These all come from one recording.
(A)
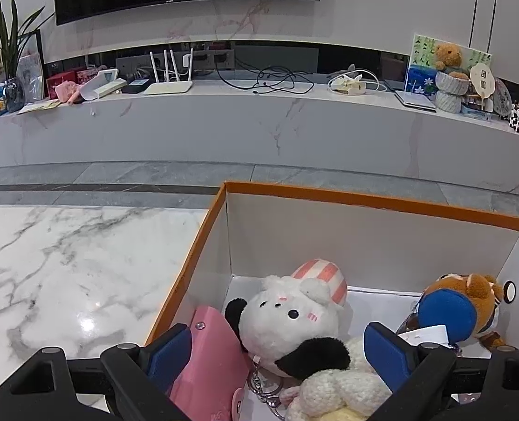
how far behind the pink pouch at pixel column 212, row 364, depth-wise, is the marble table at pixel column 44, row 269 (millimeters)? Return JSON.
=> {"answer_mm": 158}
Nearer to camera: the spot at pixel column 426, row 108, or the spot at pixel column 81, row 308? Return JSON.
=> {"answer": "spot at pixel column 81, row 308"}
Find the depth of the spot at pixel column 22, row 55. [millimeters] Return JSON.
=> {"answer_mm": 1598}
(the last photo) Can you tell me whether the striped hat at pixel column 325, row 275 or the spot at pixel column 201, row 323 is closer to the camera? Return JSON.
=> {"answer": "spot at pixel column 201, row 323"}
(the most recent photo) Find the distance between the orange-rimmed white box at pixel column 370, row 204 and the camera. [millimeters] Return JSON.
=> {"answer_mm": 283}
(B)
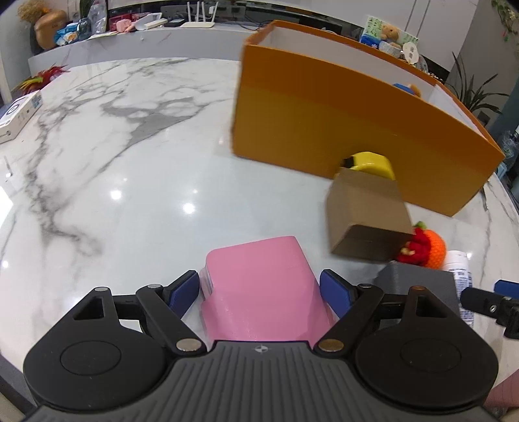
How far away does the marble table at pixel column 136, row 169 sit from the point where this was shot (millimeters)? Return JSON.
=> {"answer_mm": 207}
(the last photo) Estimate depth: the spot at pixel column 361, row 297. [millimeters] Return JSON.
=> {"answer_mm": 84}
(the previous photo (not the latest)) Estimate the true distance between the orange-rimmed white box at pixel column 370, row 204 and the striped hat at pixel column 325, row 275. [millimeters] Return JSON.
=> {"answer_mm": 72}
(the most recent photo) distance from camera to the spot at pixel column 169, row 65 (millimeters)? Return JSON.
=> {"answer_mm": 390}
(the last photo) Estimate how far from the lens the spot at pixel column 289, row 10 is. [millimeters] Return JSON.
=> {"answer_mm": 1173}
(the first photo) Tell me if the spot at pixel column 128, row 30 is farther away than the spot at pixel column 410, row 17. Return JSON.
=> {"answer": true}
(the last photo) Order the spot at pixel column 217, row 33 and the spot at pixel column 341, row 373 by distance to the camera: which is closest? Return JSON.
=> {"answer": "spot at pixel column 341, row 373"}
